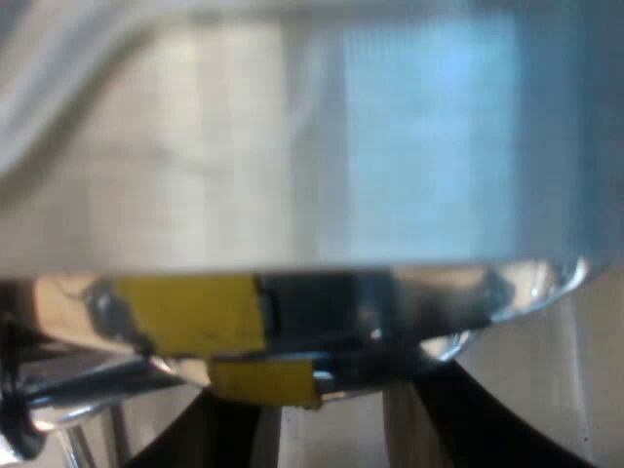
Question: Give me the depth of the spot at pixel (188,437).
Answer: Approximately 7 centimetres.

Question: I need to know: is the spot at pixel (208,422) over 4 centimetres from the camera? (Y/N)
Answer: Y

